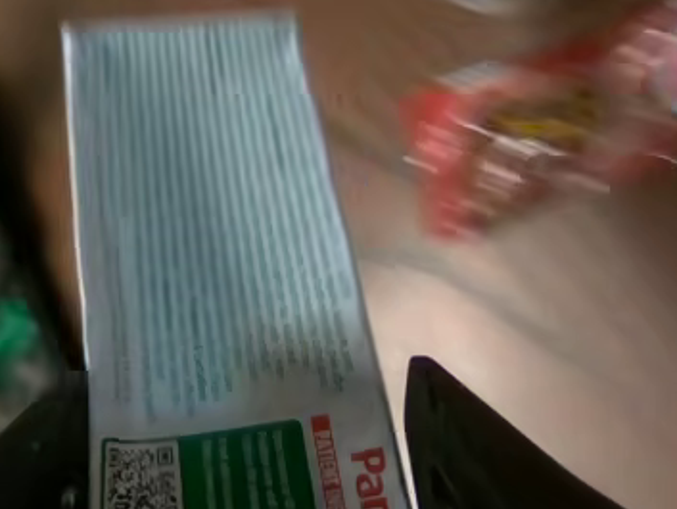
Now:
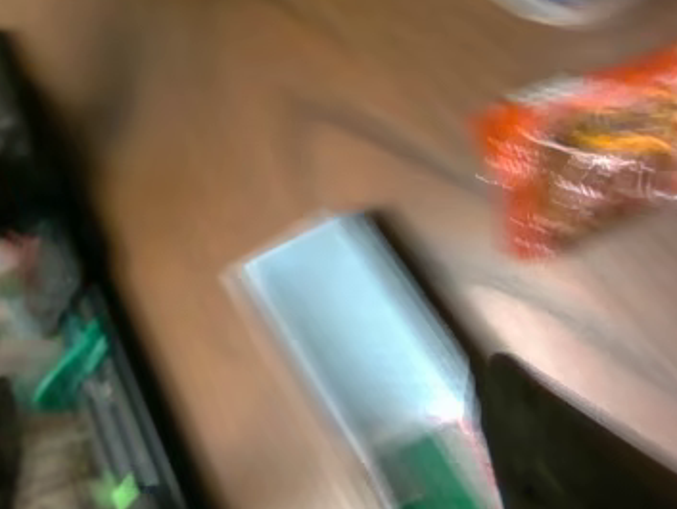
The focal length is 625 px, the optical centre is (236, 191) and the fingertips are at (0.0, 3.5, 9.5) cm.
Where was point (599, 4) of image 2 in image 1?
out of view
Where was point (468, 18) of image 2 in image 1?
[402, 2]
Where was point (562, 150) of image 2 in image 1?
[486, 134]
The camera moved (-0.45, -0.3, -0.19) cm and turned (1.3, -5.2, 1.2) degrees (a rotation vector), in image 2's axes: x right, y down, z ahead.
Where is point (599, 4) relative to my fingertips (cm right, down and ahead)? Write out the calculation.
In image 1: out of view, so can't triangulate
Depth ≈ 18.0 cm
Right of the camera = (x − centre x) × depth / focal length = (599 − 236) × 18.0 / 625 = 10.5 cm
Down from the camera = (y − centre y) × depth / focal length = (4 − 191) × 18.0 / 625 = -5.4 cm
Offset = (right, down, depth) − fingertips = (10.5, -5.4, 18.0) − (0.0, 3.5, 9.5) = (10.5, -8.9, 8.5) cm
If I closed now, would that point be between the fingertips? no
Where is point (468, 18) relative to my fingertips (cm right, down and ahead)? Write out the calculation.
In image 1: (402, 2)
Lens distortion: small
Without the rotation = (402, 2) rotated by (-1.3, 5.2, -1.2) degrees = (459, 8)
Disparity in y = 8 − 18 = -10 px
Pixels from centre = 8 − 191 = -183 px
Depth = (focal length × move down − pixels from centre × move ahead) / disparity = (625 × (-0.3) − (-183) × (-0.19)) / (-10) = (-187.5 − 34.77) / (-10) = -222.27 / (-10) = 22.2 cm
Right of the camera = (x − centre x) × depth / focal length = (468 − 236) × 22.2 / 625 = 8.2 cm
Down from the camera = (y − centre y) × depth / focal length = (18 − 191) × 22.2 / 625 = -6.1 cm
Offset = (right, down, depth) − fingertips = (8.2, -6.1, 22.2) − (0.0, 3.5, 9.5) = (8.2, -9.6, 12.7) cm
If I closed now, would that point be between the fingertips? no
